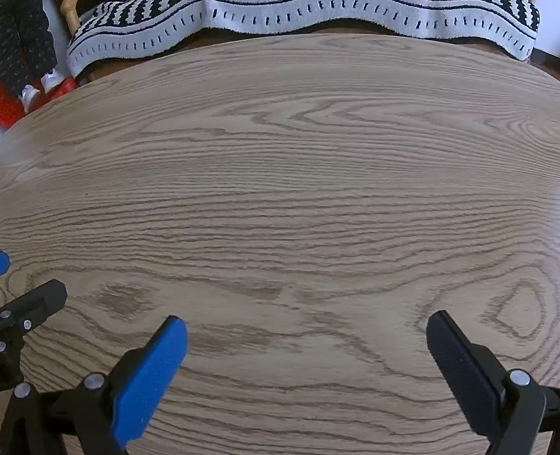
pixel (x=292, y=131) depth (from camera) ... 9.5 inches
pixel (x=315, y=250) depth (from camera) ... 7.0 inches
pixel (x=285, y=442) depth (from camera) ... 4.8 inches
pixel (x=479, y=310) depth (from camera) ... 5.6 inches
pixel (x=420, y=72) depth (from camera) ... 11.0 inches
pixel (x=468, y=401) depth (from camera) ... 2.5 inches
